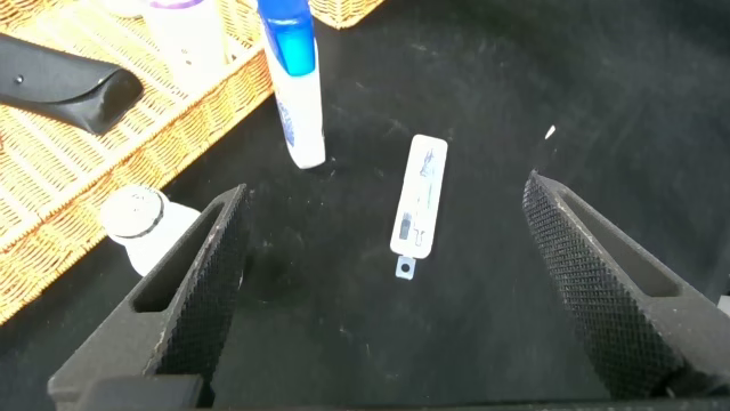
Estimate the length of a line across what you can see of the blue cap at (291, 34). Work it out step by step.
True size ~ 2.8 cm
Edges: (269, 41), (312, 28)
Size in pixels = sqrt((312 - 269)**2 + (41 - 28)**2) = 45 px
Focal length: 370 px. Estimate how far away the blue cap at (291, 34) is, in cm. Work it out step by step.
Depth = focal length * true size / size in pixels = 370 * 2.8 / 45 = 23.0 cm
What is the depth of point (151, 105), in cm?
38.9
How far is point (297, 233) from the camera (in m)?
0.34
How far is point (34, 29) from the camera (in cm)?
42.4
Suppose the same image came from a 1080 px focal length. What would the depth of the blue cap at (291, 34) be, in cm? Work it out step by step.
Depth = focal length * true size / size in pixels = 1080 * 2.8 / 45 = 67.2 cm
